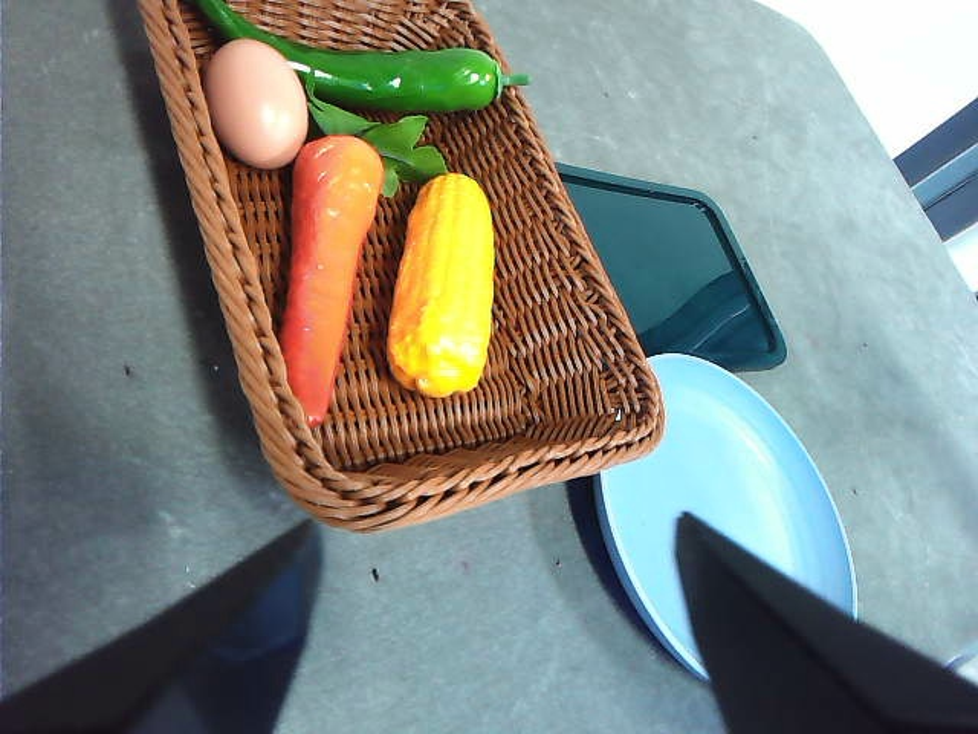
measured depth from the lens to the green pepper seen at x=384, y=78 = 37.3 cm
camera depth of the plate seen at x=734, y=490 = 44.8 cm
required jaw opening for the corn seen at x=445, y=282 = 4.5 cm
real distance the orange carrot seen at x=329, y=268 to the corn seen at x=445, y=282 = 5.0 cm
